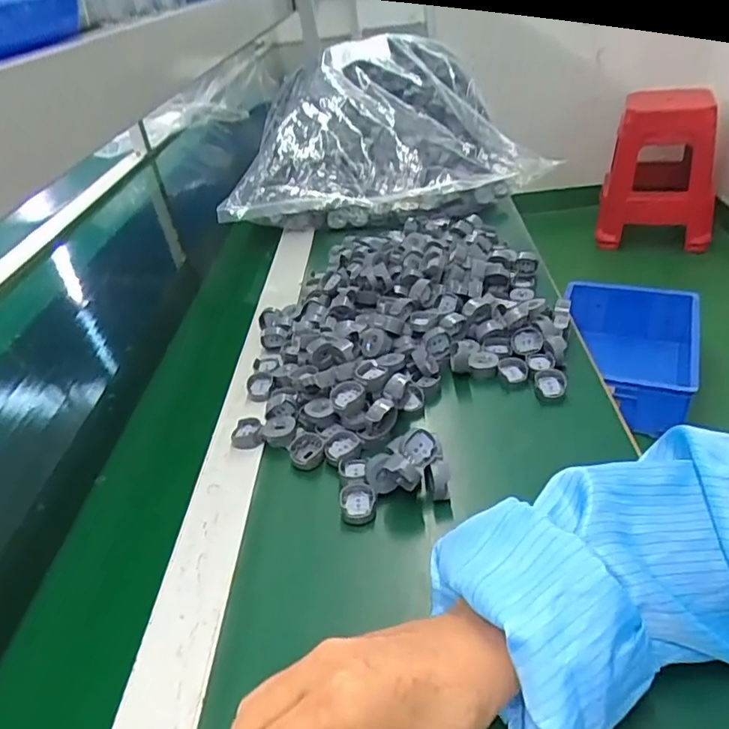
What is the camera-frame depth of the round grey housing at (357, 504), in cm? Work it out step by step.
Edges: (357, 482), (357, 526)
Actual size across the line of sight ≈ 3.2 cm
Size in the image = 526 - 482 = 44 px
Focal length ≈ 580 px
Depth = focal length × actual size / size in the image = 580 × 3.2 / 44 = 42.2 cm
